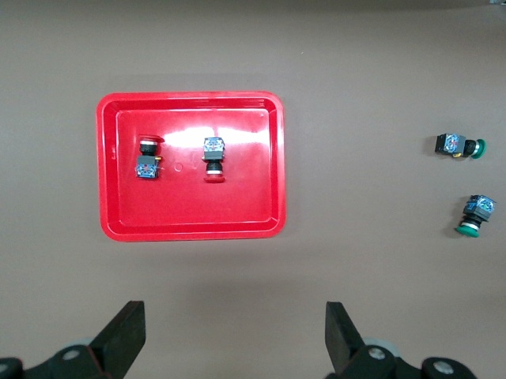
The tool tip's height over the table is 41.6 centimetres.
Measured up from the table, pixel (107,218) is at 2.8 centimetres.
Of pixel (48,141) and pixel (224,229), pixel (48,141) is lower.
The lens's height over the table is 57.8 centimetres.
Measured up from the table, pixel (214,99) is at 2.4 centimetres.
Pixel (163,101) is 2.3 centimetres above the table.
